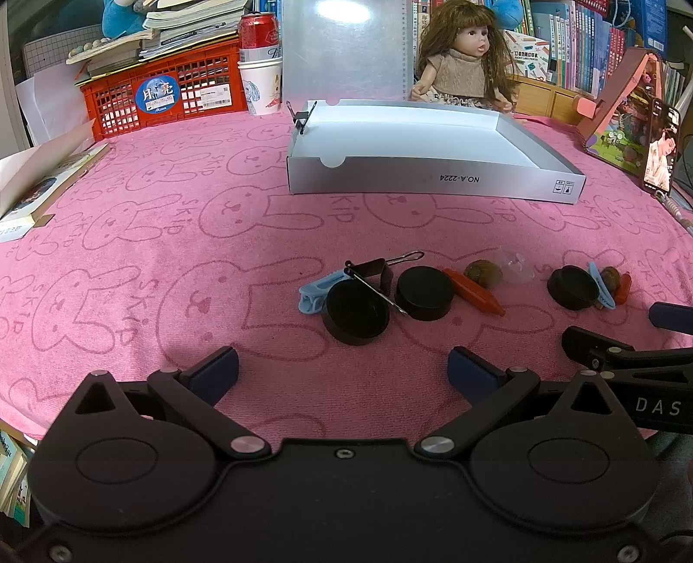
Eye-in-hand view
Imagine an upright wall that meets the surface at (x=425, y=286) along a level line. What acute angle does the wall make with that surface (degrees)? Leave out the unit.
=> 88
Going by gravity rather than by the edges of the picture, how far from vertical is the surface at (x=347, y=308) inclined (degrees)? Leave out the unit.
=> 62
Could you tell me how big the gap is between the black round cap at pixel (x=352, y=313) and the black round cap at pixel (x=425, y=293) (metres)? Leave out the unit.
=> 0.012
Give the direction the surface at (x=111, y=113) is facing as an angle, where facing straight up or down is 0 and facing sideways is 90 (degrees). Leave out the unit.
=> 86
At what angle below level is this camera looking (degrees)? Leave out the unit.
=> 45
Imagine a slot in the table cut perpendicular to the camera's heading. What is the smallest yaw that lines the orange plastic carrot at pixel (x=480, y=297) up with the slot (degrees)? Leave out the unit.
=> 47
